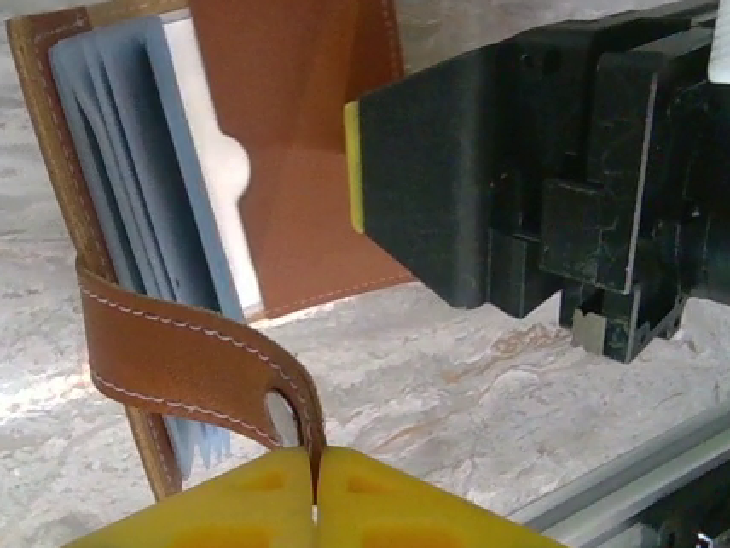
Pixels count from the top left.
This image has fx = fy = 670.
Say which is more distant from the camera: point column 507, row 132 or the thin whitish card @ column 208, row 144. the thin whitish card @ column 208, row 144
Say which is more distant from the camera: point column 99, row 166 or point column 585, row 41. point column 99, row 166
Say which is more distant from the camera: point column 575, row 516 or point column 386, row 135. point column 575, row 516
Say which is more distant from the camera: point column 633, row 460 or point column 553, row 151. point column 633, row 460
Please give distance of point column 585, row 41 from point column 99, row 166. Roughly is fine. 13 centimetres
